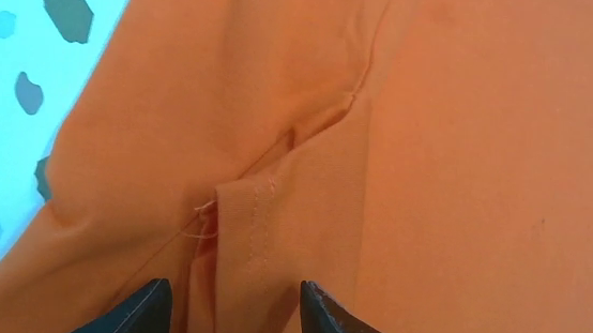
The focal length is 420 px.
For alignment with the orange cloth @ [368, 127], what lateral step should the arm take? 2.1 inches to the right
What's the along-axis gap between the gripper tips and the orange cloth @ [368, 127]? 2.4 inches
